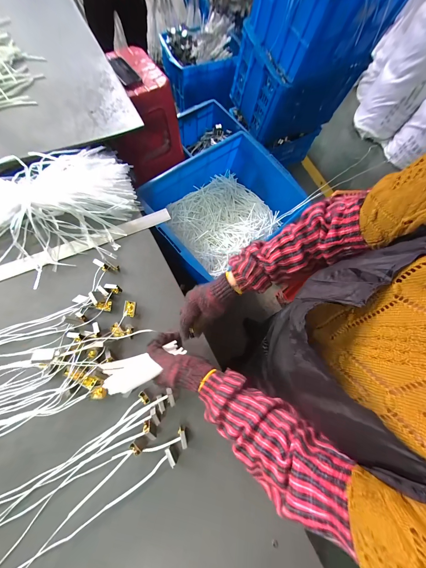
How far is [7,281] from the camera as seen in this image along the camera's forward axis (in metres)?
0.524

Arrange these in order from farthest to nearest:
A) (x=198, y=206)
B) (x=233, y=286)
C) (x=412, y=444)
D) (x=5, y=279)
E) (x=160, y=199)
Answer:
(x=198, y=206) → (x=160, y=199) → (x=5, y=279) → (x=233, y=286) → (x=412, y=444)

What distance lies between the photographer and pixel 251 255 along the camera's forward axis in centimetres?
38.6

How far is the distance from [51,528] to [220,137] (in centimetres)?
177.9

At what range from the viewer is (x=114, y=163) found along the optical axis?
61.0cm

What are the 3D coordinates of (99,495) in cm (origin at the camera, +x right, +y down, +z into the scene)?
(-21.6, 40.5, 41.0)

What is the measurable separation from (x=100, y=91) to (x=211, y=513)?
4.345 feet

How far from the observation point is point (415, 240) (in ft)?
0.690

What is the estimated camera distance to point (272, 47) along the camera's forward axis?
1139mm

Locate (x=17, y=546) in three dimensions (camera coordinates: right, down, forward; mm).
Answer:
(-356, 477, 390)

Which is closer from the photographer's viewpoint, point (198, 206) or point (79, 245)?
point (79, 245)

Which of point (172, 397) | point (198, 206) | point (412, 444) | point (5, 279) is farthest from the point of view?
point (198, 206)

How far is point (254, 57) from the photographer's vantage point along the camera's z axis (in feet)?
3.888

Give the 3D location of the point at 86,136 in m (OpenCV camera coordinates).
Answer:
(-0.370, -0.432, 0.630)

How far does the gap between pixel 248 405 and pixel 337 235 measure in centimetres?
29.5

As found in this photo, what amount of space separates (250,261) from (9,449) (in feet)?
1.988

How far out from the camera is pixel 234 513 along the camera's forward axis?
0.624m

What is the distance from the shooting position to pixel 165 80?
2.921 ft

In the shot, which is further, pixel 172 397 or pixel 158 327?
pixel 158 327

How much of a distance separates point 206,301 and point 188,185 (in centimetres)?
68.9

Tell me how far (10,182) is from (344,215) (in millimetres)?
783

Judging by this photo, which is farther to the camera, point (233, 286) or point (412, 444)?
point (233, 286)

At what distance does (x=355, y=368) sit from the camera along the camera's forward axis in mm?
215
